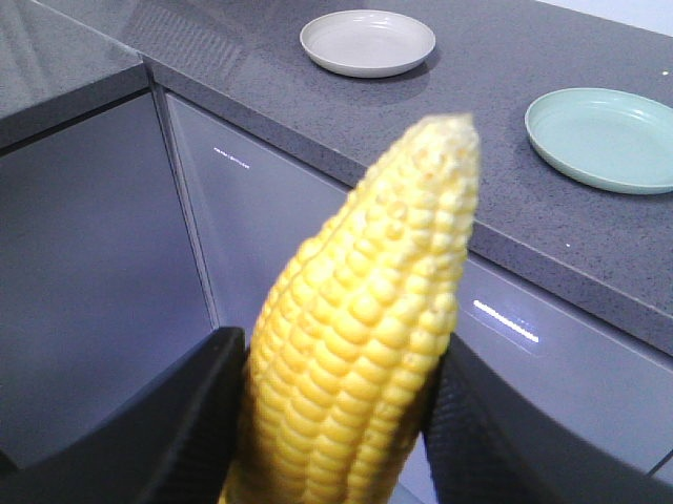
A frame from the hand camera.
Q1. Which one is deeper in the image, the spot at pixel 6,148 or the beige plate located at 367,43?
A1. the beige plate located at 367,43

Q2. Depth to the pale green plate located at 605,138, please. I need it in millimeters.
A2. 638 millimeters

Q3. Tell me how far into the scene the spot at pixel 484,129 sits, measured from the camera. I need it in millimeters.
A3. 660 millimeters

